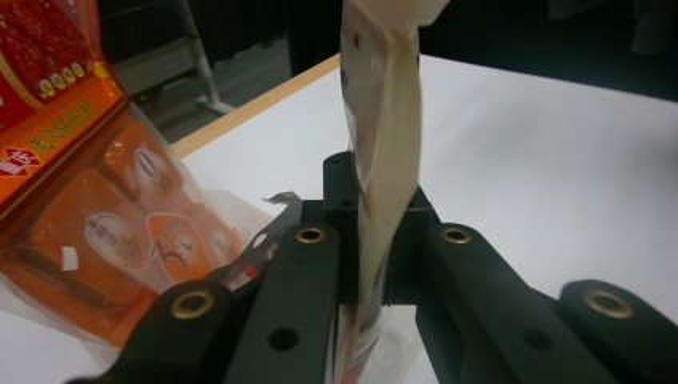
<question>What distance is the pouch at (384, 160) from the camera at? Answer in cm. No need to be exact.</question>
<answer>7 centimeters</answer>
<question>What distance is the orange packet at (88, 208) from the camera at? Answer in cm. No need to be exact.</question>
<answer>17 centimeters</answer>
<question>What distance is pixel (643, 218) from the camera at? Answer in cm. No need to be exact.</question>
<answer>33 centimeters</answer>
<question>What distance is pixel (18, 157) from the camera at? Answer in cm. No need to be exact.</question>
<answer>15 centimeters</answer>
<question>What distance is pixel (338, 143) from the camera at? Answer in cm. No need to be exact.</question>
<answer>45 centimeters</answer>
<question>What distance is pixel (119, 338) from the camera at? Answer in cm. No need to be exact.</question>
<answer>16 centimeters</answer>
